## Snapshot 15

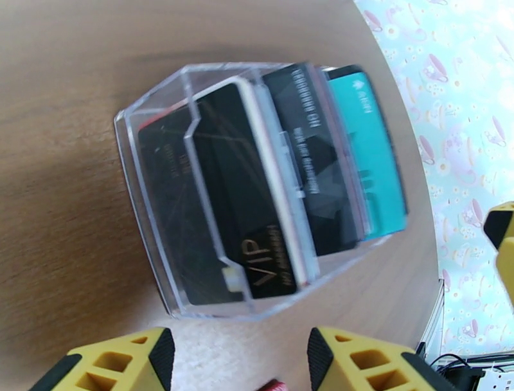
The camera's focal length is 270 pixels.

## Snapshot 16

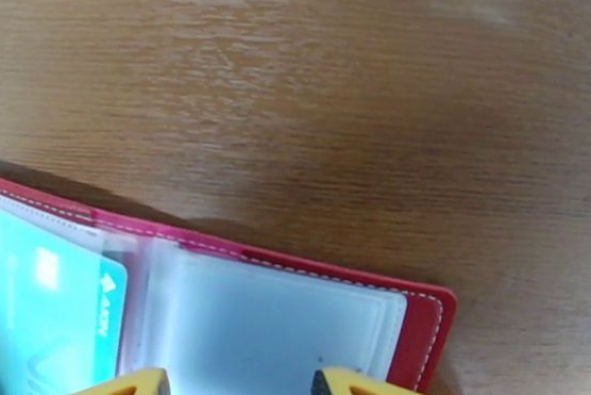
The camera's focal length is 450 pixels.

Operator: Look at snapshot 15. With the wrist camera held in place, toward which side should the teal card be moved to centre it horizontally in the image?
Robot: left
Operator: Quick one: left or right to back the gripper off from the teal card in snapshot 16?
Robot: right
